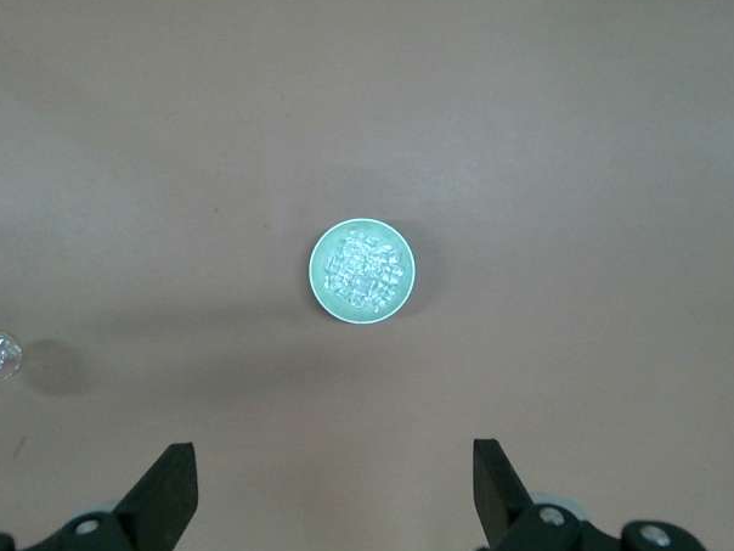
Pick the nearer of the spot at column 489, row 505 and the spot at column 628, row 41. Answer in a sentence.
It's the spot at column 489, row 505.
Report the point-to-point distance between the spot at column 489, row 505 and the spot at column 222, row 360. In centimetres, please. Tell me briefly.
Just about 58.8 centimeters.
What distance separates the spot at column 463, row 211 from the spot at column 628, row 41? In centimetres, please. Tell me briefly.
30.8 centimeters
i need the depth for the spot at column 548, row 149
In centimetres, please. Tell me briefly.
Around 63.1 centimeters.
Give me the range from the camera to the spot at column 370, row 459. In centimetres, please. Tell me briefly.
Depth: 67.8 centimeters.
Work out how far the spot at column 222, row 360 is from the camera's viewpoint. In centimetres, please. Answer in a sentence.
I'd estimate 66.5 centimeters.
